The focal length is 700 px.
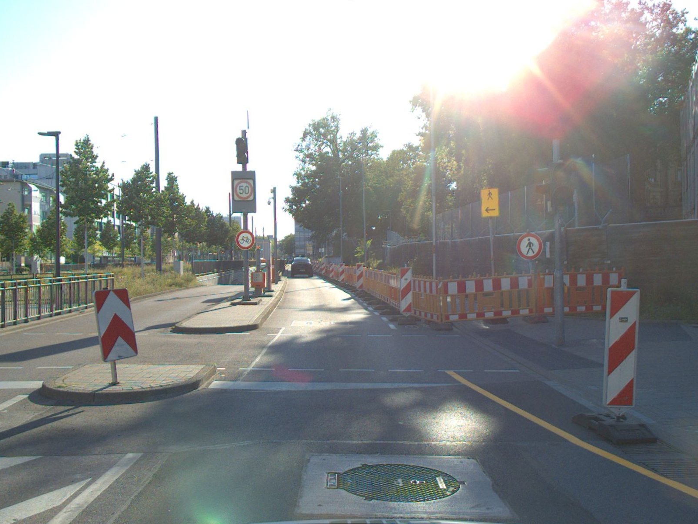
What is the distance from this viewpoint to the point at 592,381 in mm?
9023

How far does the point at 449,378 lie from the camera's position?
9260mm

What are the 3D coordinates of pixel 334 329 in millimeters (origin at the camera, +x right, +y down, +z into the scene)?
(-311, 1419, 15602)

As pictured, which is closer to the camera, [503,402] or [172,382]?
[503,402]

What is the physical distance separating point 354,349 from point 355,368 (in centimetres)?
212

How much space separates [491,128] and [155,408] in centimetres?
2984

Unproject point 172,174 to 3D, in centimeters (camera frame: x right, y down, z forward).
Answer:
(-1173, -557, 4685)

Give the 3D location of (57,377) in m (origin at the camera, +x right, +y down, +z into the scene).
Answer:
(-3.49, 1.32, 8.43)

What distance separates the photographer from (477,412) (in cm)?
717

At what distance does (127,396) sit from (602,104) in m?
31.2

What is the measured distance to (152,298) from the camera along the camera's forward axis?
2780 cm

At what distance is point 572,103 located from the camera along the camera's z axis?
34387mm

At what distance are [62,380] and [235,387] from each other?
2036mm

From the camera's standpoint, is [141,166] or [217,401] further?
[141,166]

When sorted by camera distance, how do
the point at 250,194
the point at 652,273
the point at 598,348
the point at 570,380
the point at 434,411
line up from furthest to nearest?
the point at 250,194 → the point at 652,273 → the point at 598,348 → the point at 570,380 → the point at 434,411

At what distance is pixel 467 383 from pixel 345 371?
1839 mm

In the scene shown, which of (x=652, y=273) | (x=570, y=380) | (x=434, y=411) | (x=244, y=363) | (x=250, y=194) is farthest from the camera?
(x=250, y=194)

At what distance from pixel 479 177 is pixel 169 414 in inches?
2274

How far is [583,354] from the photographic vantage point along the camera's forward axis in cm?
1128

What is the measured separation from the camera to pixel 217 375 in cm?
923

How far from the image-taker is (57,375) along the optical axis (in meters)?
9.29

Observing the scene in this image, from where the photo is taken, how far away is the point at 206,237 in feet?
187

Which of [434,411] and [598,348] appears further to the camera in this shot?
[598,348]
